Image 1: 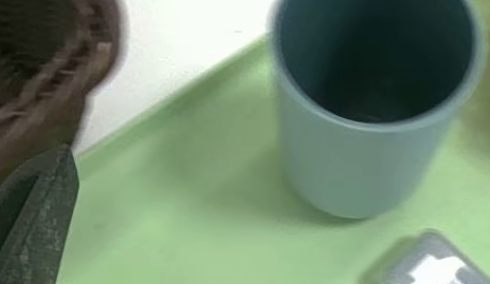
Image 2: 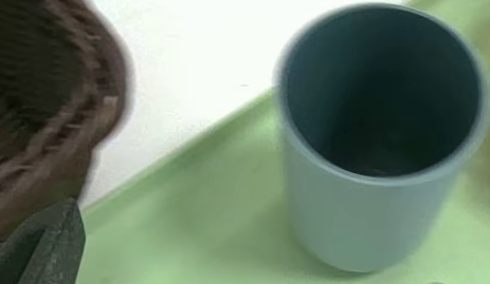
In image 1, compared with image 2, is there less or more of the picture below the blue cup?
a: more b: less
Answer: a
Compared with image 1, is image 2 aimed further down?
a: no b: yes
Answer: a
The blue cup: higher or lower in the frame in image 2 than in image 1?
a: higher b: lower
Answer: b
